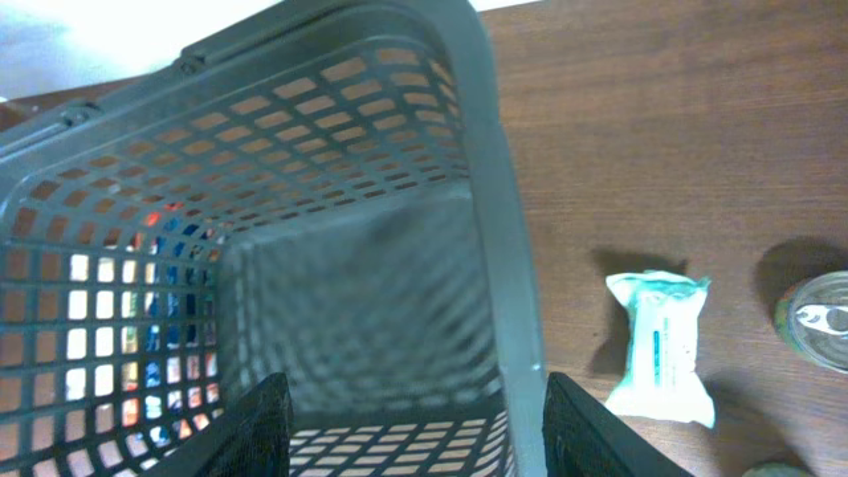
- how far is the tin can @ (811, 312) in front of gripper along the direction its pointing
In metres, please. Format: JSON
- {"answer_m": 0.202}
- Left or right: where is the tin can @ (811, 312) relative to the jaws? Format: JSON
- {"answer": "right"}
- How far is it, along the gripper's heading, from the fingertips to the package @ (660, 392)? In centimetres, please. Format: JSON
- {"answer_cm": 19.3}
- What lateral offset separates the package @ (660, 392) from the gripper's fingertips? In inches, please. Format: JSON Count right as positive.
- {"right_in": 7.7}
